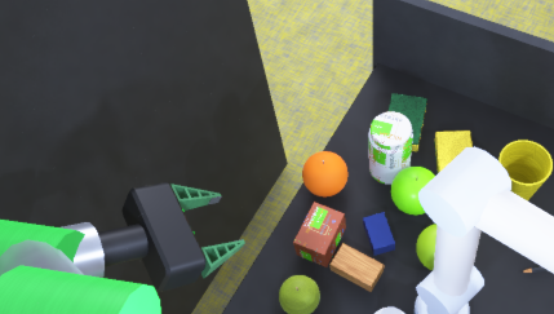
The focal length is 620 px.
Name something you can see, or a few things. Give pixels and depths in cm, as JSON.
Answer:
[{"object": "block", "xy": [357, 268], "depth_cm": 98.9}, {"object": "box", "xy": [319, 234], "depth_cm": 99.7}]

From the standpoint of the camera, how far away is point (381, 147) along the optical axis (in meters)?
0.991

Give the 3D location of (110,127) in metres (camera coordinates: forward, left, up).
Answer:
(1.100, 0.290, 0.051)

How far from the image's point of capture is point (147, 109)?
1.176 metres

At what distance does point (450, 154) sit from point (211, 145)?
59.7cm

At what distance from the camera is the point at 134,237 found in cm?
72.9

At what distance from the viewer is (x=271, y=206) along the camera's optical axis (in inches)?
73.79

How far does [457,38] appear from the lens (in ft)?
3.441

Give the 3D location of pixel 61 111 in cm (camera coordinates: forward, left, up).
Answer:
(98.0, 33.3, 6.9)

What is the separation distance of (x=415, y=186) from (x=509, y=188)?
388 mm

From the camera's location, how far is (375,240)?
100.8 centimetres

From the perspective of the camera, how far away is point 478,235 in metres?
0.670

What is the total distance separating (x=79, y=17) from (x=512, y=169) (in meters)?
0.739

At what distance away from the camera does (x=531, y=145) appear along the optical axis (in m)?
0.979
